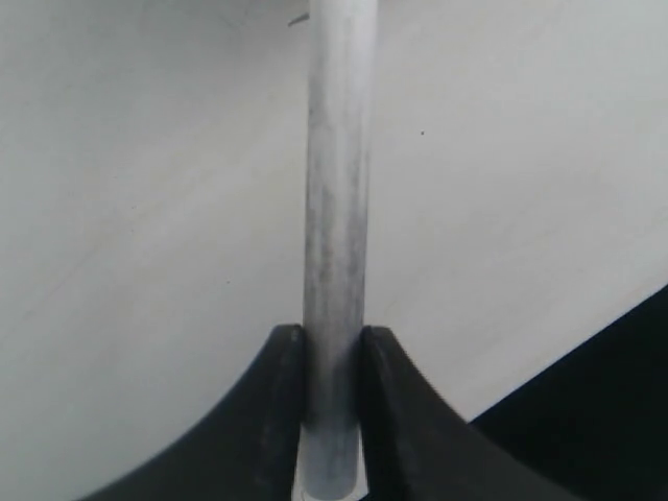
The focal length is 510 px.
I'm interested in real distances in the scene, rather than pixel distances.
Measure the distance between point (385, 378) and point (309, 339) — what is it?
2.3cm

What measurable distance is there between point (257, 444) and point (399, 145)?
0.635 feet

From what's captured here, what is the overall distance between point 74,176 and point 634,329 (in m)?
0.289

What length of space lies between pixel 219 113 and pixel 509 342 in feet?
0.612

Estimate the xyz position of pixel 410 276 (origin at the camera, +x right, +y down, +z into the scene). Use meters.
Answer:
(0.040, 0.025, 0.260)

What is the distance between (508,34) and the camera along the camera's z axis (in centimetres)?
23.7

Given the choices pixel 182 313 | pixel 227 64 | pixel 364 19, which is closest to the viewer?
pixel 364 19

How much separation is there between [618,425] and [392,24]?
0.784ft

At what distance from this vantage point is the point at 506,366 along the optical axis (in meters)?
0.272

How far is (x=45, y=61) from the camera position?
0.234 m

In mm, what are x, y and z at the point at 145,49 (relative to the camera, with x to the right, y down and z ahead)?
(-84, -80, 234)

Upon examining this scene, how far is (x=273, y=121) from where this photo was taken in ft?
0.796

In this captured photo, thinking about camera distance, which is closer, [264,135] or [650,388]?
[264,135]

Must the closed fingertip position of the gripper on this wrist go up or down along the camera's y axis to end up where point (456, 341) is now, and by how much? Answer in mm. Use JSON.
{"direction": "down", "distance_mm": 28}

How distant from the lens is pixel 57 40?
0.233 metres

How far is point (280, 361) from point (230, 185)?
0.539ft

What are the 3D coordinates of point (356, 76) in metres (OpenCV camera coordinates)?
(0.005, -0.029, 0.100)

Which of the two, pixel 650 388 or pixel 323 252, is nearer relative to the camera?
pixel 323 252

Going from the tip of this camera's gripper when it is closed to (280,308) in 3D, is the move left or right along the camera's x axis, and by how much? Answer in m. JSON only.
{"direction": "left", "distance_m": 0.028}

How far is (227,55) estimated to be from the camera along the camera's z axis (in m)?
0.236

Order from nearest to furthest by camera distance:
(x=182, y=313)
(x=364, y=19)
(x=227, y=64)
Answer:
(x=364, y=19) → (x=227, y=64) → (x=182, y=313)

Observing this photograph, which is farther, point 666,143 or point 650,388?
point 650,388

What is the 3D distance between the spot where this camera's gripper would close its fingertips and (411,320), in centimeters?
15.2

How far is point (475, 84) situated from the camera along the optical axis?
0.241m

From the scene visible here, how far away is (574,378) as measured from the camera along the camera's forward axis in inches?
10.75

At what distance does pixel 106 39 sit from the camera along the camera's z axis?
0.764 feet

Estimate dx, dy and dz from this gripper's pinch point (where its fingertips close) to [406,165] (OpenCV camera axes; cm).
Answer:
(3.4, -6.2, 12.9)
